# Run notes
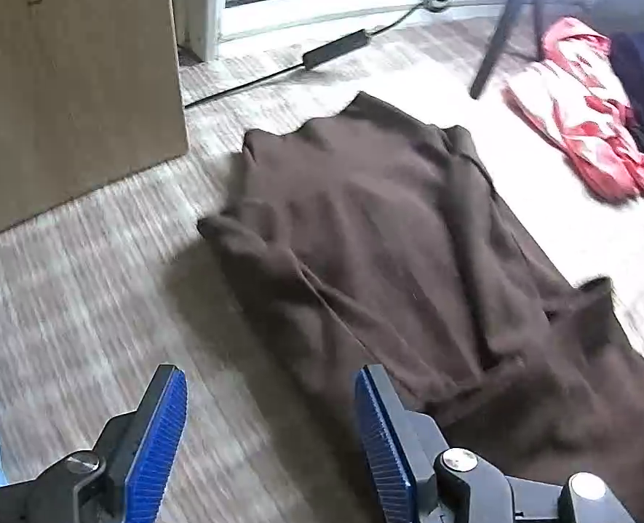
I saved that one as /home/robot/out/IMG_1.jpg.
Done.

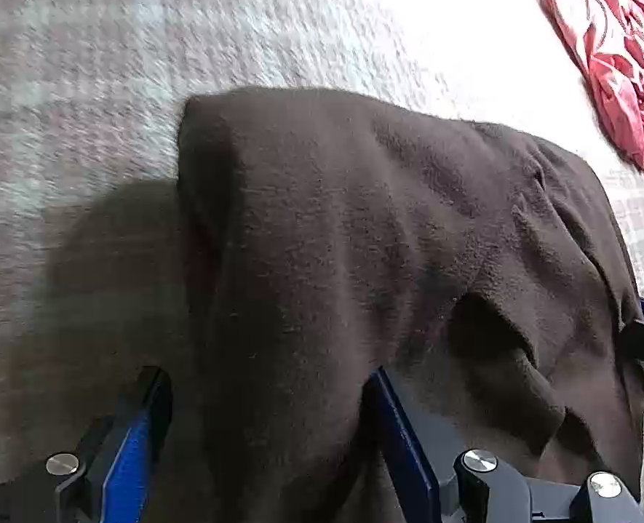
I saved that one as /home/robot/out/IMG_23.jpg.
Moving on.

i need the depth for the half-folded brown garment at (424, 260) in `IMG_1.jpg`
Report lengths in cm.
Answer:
Around 30.5 cm
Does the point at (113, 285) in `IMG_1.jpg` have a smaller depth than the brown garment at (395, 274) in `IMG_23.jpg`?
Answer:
No
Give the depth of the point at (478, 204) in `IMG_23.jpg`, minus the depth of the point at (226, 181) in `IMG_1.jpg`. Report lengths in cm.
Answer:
-17.9 cm
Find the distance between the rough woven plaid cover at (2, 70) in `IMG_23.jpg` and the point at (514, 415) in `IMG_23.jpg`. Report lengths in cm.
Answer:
Around 26.3 cm
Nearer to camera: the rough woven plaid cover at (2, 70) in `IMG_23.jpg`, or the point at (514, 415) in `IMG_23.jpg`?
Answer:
The point at (514, 415) in `IMG_23.jpg`
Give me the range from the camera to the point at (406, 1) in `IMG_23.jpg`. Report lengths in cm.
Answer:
Around 30.0 cm
